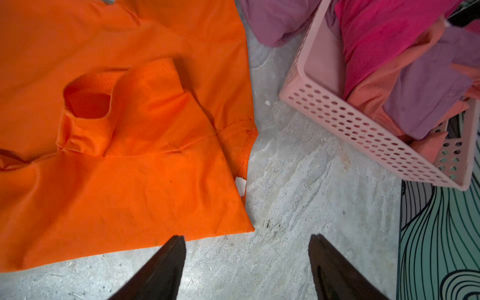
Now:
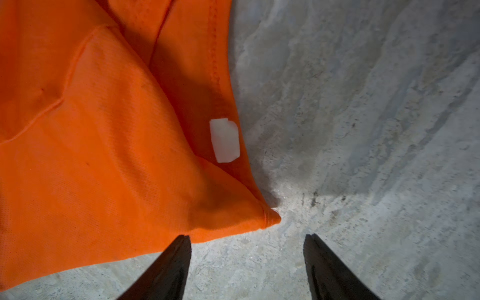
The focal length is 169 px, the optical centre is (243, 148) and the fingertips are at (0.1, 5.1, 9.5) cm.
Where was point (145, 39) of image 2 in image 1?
[221, 141]
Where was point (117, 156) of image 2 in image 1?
[201, 181]
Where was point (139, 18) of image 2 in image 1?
[222, 133]
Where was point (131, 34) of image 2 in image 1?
[218, 138]
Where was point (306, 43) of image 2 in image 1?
[274, 160]
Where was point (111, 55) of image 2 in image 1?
[214, 144]
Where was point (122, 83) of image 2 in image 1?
[214, 154]
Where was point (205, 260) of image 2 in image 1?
[205, 256]
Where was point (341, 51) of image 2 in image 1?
[284, 166]
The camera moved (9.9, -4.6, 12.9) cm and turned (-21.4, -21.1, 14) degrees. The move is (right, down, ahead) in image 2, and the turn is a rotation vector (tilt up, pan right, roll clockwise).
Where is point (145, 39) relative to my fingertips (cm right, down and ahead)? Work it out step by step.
Same point in image 1: (221, 141)
Lens distortion: small
With the camera's turn undone = (221, 141) rotated by (21.4, 21.1, -14) degrees = (275, 71)
Shift in x = 275 - 145 = 130 px
Pixels from centre = 275 - 243 = 32 px
Depth = (focal length * move right - pixels from centre * move ahead) / shift = (169 * 9.9 - 32 * 12.9) / 130 = (1673.1 - 412.8) / 130 = 1260.3 / 130 = 9.7 cm
Right of the camera ≈ -5.7 cm
Down from the camera ≈ -5.8 cm
From the fingertips = (right, down, depth) - fingertips = (-5.7, -5.8, 9.7) - (0.1, 5.1, 9.5) = (-5.8, -10.9, 0.2) cm
Is that point where the fingertips would close? no
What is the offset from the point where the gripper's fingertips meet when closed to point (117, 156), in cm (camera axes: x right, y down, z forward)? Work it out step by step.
Same point in image 1: (201, 181)
Lens distortion: small
With the camera's turn undone = (201, 181) rotated by (21.4, 21.1, -14) degrees = (266, 118)
Shift in x = 266 - 117 = 149 px
Pixels from centre = 266 - 243 = 23 px
Depth = (focal length * move right - pixels from centre * move ahead) / shift = (169 * 9.9 - 23 * 12.9) / 149 = (1673.1 - 296.7) / 149 = 1376.4 / 149 = 9.2 cm
Right of the camera = (x - centre x) * depth / focal length = (117 - 243) * 9.2 / 169 = -6.9 cm
Down from the camera = (y - centre y) * depth / focal length = (156 - 148) * 9.2 / 169 = 0.4 cm
From the fingertips = (right, down, depth) - fingertips = (-6.9, 0.4, 9.2) - (0.1, 5.1, 9.5) = (-7.0, -4.7, -0.3) cm
Is that point where the fingertips would close? no
